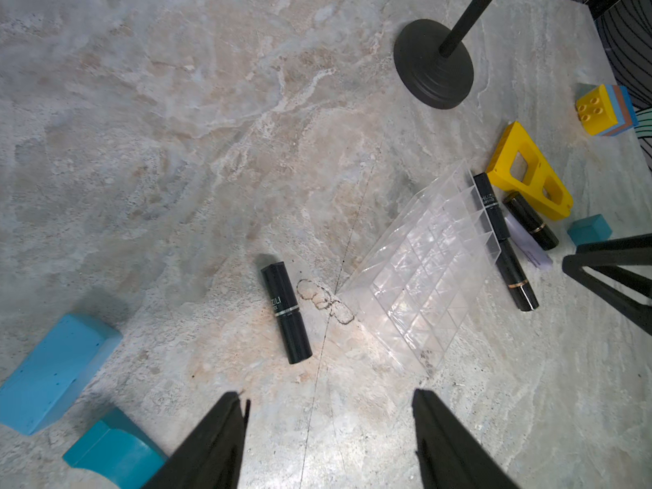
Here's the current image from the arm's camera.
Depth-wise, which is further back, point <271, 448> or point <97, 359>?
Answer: point <271, 448>
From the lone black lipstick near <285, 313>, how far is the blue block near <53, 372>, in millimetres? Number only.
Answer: 140
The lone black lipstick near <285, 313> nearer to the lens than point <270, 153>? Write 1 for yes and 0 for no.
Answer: 1
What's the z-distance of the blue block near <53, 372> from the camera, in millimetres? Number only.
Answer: 160
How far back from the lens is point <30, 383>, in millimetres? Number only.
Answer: 156
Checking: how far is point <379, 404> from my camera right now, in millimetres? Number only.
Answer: 242
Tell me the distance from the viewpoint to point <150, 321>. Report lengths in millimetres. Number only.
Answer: 204
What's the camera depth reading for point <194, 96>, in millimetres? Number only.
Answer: 251
